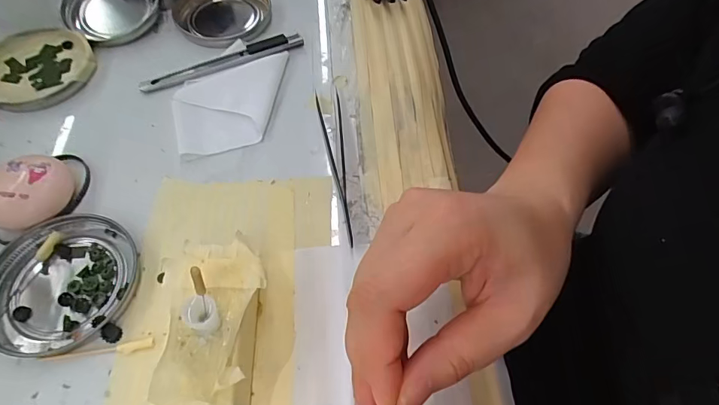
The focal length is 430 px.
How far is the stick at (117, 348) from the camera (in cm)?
21.8
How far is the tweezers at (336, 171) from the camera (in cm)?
28.5
